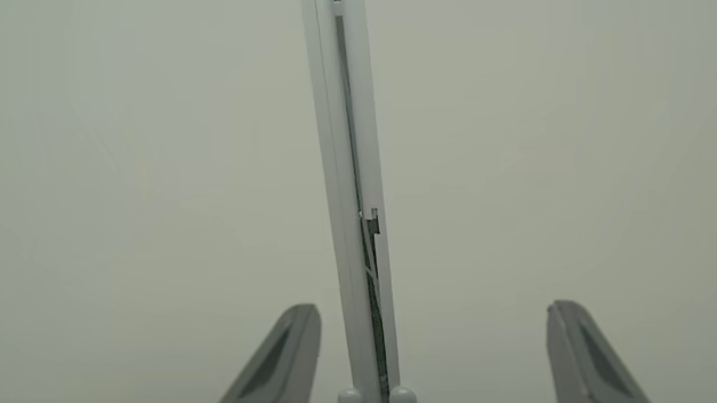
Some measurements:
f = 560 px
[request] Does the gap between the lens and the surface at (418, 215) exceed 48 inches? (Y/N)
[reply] N
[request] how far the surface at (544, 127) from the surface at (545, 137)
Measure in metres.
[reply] 0.012
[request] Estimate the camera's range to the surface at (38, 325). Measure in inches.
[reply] 36.1
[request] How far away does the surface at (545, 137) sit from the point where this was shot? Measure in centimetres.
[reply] 63.6
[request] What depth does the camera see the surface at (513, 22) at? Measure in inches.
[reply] 24.8
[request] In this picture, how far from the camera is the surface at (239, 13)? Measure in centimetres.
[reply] 72.3
